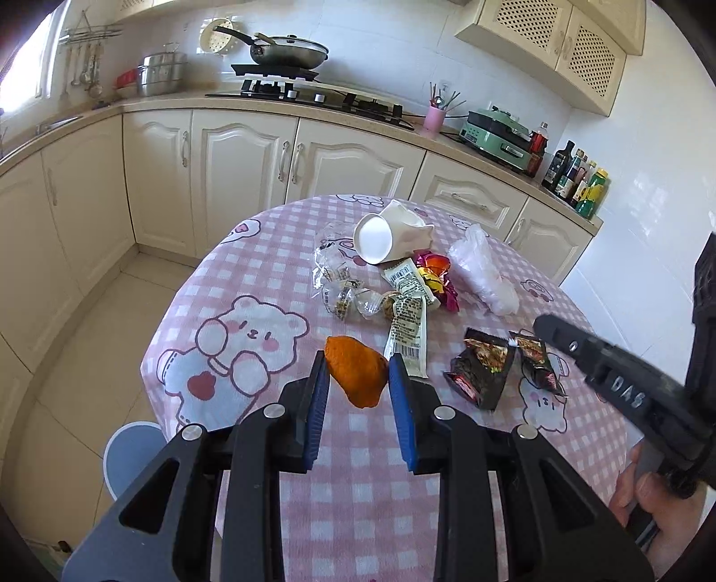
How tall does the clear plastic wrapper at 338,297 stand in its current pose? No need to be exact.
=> 25mm
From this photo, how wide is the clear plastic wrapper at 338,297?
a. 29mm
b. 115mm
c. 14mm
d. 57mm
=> a. 29mm
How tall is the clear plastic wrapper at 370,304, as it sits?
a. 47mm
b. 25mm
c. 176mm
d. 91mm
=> b. 25mm
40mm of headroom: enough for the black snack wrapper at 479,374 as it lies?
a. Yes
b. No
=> a. Yes
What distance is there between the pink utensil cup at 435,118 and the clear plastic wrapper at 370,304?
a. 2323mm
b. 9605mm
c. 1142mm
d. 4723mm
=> c. 1142mm
